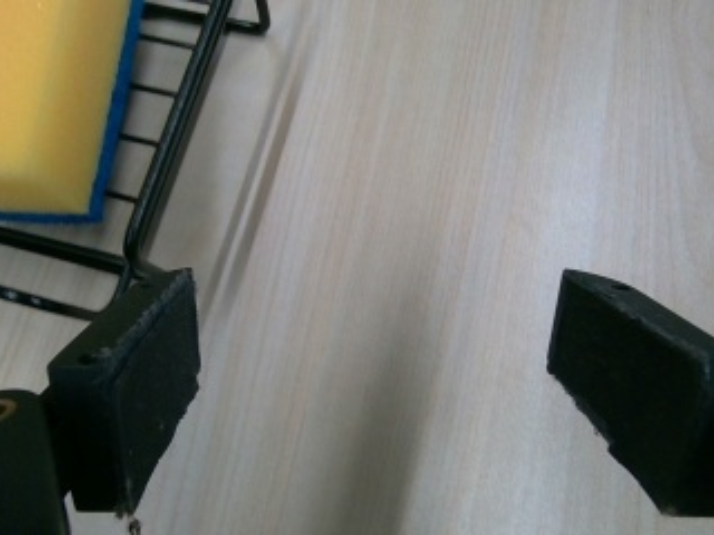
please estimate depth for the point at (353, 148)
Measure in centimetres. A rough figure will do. Around 18 cm.
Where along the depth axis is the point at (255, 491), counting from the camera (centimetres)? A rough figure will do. Around 15 cm.
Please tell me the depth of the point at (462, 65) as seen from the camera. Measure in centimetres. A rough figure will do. Around 19 cm.
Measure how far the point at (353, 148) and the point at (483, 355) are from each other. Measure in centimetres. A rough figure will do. Around 9 cm.
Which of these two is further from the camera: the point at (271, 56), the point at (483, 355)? The point at (271, 56).
